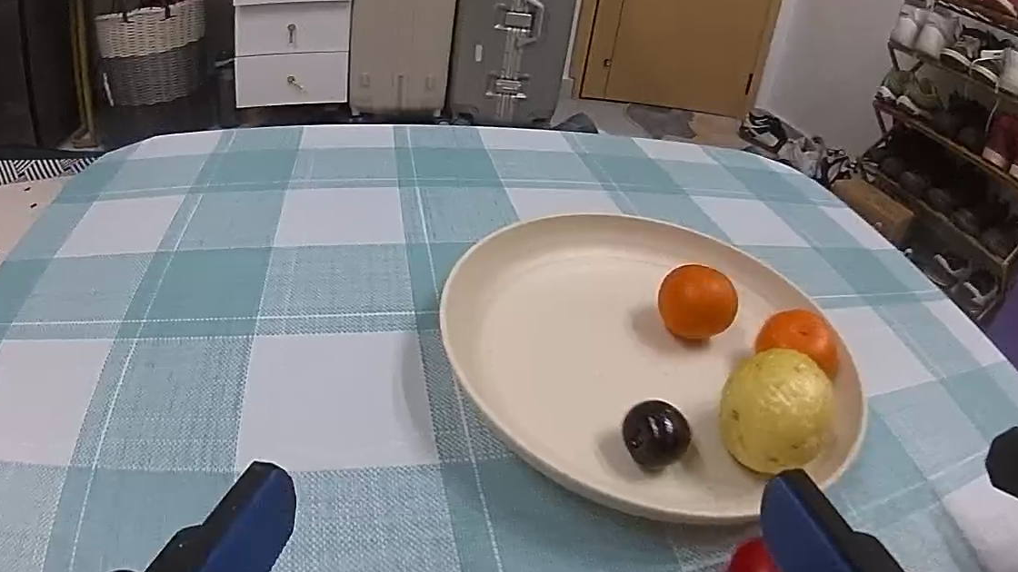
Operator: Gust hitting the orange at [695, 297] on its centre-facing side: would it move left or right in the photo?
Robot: right
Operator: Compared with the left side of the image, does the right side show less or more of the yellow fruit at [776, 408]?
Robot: more
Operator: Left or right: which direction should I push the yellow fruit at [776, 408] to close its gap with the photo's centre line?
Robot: left
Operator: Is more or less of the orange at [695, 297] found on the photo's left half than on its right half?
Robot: less
